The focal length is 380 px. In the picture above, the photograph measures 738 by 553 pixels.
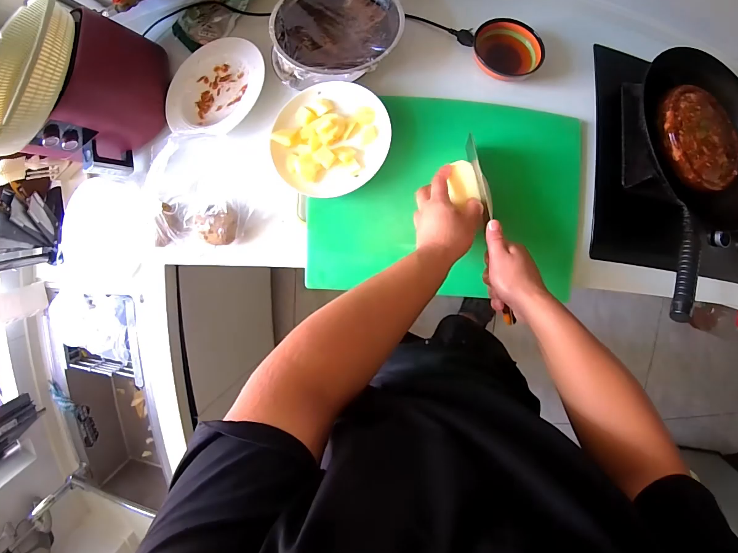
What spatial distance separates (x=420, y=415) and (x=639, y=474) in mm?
230

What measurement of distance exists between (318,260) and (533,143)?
0.413 meters

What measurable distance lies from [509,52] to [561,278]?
41.9 cm

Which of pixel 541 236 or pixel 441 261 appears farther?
pixel 541 236

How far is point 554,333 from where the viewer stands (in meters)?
0.403

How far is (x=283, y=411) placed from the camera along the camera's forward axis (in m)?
0.292

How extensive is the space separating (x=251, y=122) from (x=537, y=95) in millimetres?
522

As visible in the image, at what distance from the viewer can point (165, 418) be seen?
750mm

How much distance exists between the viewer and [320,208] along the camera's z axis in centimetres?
63.4

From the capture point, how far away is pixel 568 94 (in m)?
0.562

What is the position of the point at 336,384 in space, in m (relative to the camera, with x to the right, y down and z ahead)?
(-0.032, 0.101, 0.347)

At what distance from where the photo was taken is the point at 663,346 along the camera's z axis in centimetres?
124.0

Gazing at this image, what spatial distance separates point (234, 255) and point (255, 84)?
320 mm

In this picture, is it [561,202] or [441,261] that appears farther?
[561,202]

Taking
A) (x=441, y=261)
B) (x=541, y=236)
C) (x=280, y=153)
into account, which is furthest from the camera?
(x=280, y=153)

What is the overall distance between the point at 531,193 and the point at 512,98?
0.178 m

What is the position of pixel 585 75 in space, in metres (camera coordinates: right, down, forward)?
(0.386, -0.399, 0.558)

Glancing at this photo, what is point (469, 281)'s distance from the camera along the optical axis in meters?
0.626

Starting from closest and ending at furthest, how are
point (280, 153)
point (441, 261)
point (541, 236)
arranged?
point (441, 261), point (541, 236), point (280, 153)

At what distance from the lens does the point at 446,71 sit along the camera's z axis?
0.581 meters

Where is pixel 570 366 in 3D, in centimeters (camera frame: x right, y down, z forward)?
(22.8, 10.0, 37.7)

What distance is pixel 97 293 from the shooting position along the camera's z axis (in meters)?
0.718
